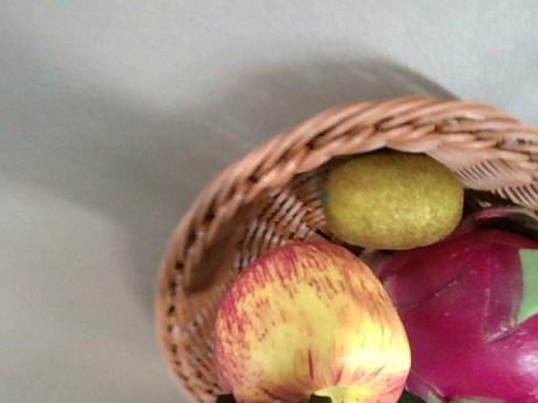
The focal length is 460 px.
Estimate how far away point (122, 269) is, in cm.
28.8
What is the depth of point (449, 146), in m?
0.192
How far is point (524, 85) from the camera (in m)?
0.243
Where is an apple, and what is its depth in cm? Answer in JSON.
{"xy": [307, 322], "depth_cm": 14.3}
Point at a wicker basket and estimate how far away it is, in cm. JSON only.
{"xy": [283, 181], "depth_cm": 19.1}
